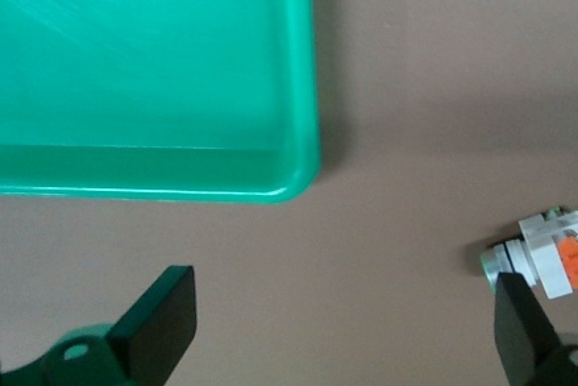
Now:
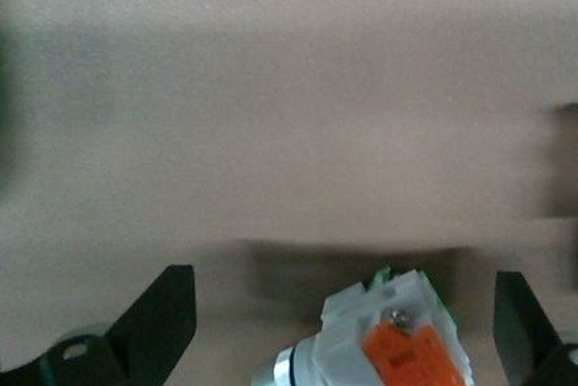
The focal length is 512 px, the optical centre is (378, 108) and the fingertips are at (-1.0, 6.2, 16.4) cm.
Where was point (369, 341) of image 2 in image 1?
[560, 246]
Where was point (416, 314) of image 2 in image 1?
out of view
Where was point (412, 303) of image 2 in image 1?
out of view
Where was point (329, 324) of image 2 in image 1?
[530, 235]
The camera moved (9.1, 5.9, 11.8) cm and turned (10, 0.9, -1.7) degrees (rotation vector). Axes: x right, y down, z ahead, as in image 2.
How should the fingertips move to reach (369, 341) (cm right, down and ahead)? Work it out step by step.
Same point in image 1: (560, 246)
Lens distortion: small
Without the rotation = (560, 246) rotated by (-10, -0.9, 1.7) degrees = (557, 352)
Shift in x = 557 - 369 = 188 px
Pixels from centre = 557 - 378 = 179 px
Depth = (focal length · move right - pixels from centre · move ahead) / shift = (512 · 9.1 - 179 · 11.8) / 188 = (4659.2 - 2112.2) / 188 = 2547 / 188 = 13.5 cm
Right of the camera = (x - centre x) · depth / focal length = (369 - 378) · 13.5 / 512 = -0.2 cm
Down from the camera = (y - centre y) · depth / focal length = (341 - 108) · 13.5 / 512 = 6.1 cm
Offset = (right, down, depth) - fingertips = (-0.2, 6.1, 13.5) - (-1.0, 6.2, 16.4) = (0.8, -0.1, -2.9) cm
Between the fingers? maybe
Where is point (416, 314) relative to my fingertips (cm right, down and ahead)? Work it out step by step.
Same point in image 1: out of view, so can't triangulate
Depth by eye ≈ 14.5 cm
Right of the camera = (x - centre x) · depth / focal length = (416 - 378) · 14.5 / 512 = 1.1 cm
Down from the camera = (y - centre y) · depth / focal length = (314 - 108) · 14.5 / 512 = 5.8 cm
Offset = (right, down, depth) - fingertips = (1.1, 5.8, 14.5) - (-1.0, 6.2, 16.4) = (2.1, -0.4, -1.9) cm
Between the fingers? maybe
